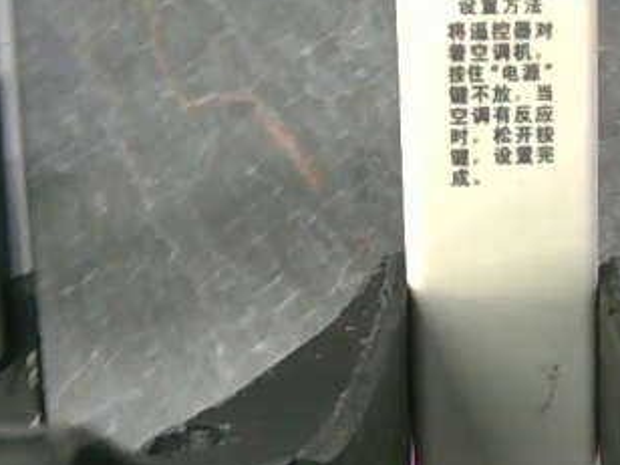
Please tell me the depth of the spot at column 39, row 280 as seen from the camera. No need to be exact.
~53 centimeters

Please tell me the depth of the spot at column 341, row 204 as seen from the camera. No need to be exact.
~48 centimeters

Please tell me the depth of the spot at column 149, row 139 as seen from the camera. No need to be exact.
~54 centimeters

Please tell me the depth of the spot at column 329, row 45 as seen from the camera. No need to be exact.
~52 centimeters

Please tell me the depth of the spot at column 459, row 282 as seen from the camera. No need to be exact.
~13 centimeters

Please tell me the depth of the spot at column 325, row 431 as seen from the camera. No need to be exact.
~8 centimeters

